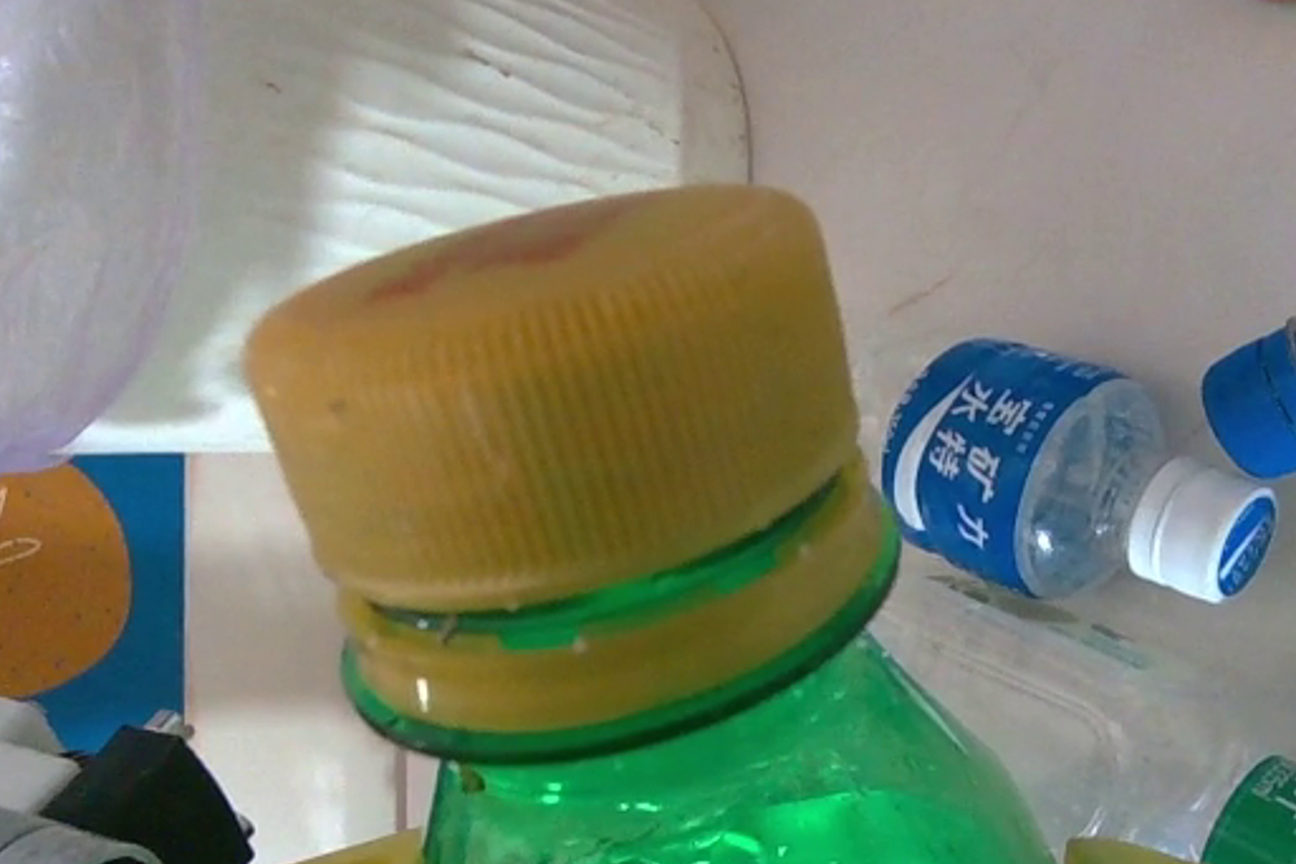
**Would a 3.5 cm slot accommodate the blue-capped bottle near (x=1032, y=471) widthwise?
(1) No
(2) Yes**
(1) No

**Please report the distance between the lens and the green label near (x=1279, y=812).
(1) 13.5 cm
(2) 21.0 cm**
(2) 21.0 cm

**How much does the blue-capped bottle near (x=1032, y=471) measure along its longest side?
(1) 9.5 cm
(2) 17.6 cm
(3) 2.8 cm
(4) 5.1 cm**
(1) 9.5 cm

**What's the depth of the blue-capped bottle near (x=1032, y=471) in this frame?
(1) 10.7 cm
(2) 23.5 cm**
(2) 23.5 cm

